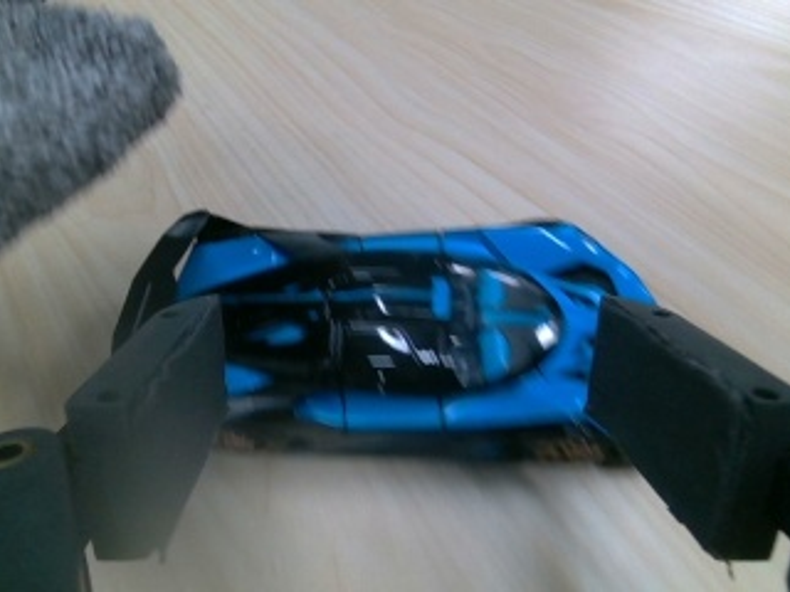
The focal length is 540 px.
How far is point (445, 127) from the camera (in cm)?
22.4
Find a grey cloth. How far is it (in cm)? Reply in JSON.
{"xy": [3, 94], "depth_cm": 10.0}
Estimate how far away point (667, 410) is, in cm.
7.9
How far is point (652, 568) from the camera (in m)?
0.13
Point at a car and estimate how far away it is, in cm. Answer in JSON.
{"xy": [411, 336], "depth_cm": 13.6}
